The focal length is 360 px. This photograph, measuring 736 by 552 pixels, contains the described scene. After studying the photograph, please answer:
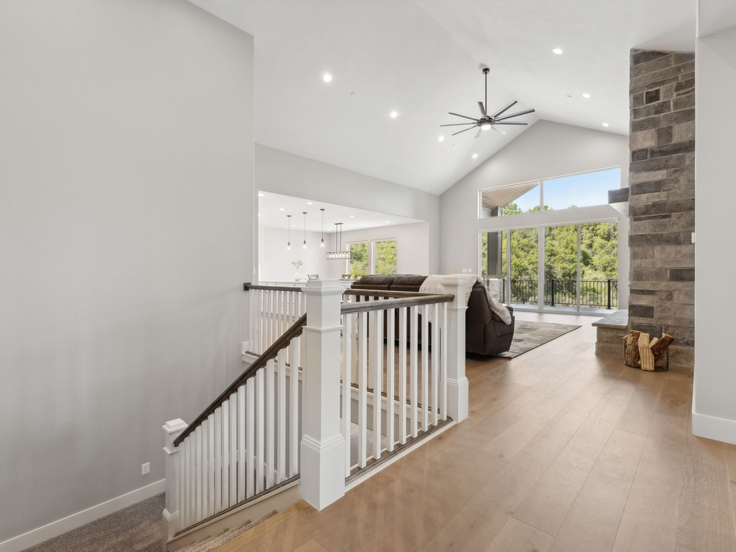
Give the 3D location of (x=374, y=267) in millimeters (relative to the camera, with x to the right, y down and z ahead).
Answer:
(244, -309, 12241)

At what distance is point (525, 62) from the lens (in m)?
5.56

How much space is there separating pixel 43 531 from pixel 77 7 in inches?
163

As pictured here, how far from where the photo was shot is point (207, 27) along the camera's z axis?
3.87 metres

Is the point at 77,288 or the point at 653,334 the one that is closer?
the point at 77,288

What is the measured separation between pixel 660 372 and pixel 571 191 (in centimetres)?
605

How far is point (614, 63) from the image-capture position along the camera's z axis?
14.9 feet

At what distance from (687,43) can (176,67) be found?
5.11m

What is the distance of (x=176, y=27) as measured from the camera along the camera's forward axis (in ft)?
11.8

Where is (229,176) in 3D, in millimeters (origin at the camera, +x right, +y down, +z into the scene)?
(-1538, -1113, 4040)

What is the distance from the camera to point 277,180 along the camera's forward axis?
660 cm

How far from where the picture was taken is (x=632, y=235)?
151 inches

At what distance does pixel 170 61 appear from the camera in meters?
3.56

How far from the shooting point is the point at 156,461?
3.41 meters

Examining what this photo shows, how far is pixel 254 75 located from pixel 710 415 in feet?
19.7

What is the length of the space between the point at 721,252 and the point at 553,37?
12.6 ft

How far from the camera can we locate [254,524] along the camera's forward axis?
163 centimetres

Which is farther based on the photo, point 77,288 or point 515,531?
point 77,288

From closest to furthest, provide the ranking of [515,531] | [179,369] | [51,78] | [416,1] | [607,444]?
[515,531], [607,444], [51,78], [179,369], [416,1]

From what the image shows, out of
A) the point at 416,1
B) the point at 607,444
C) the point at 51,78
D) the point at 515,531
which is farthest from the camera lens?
the point at 416,1

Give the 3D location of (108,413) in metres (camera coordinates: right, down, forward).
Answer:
(-2.21, 1.18, 3.13)

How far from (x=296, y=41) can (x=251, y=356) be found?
4022 millimetres

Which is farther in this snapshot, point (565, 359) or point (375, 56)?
point (375, 56)
